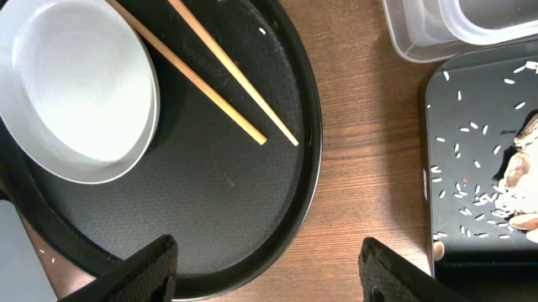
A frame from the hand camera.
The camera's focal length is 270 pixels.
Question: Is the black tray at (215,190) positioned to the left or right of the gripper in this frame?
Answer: Left

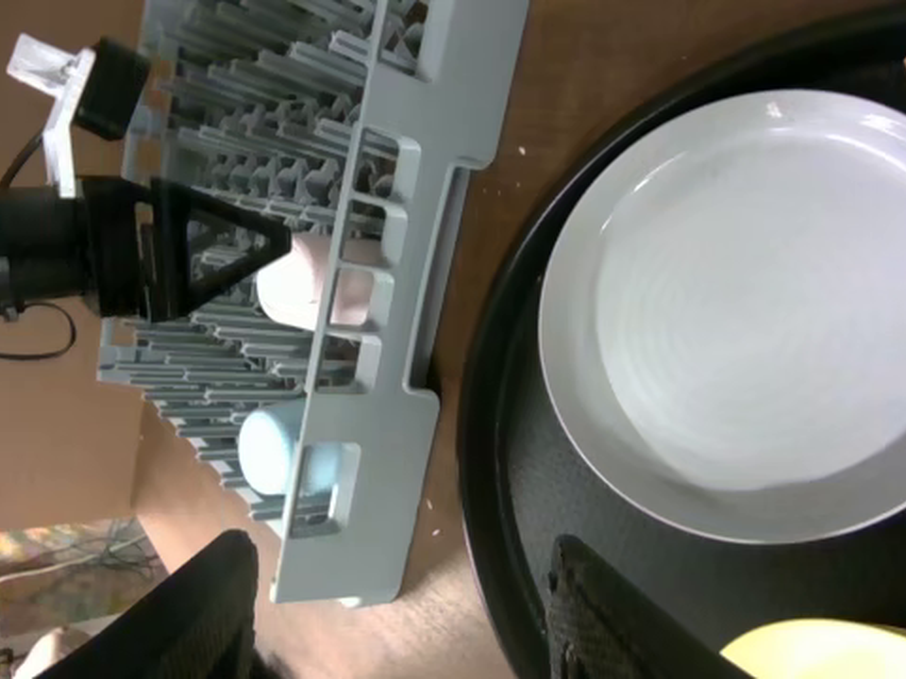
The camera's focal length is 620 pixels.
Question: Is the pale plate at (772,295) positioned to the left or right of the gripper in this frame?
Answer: Right

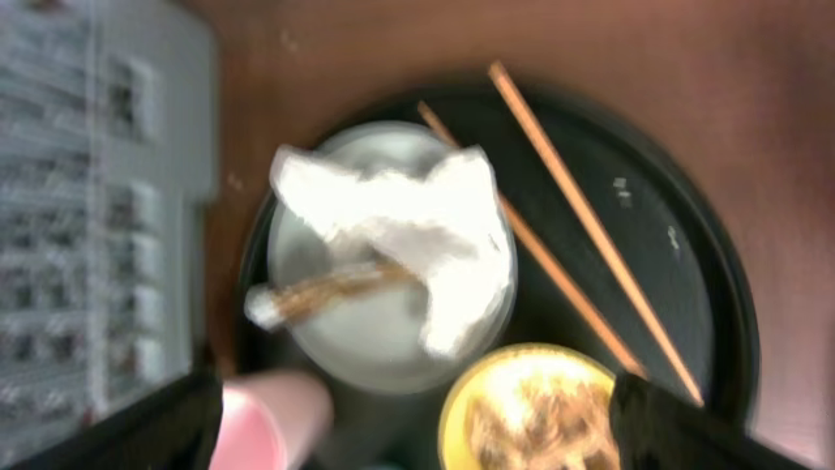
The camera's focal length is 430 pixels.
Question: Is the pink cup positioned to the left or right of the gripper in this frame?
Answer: Left

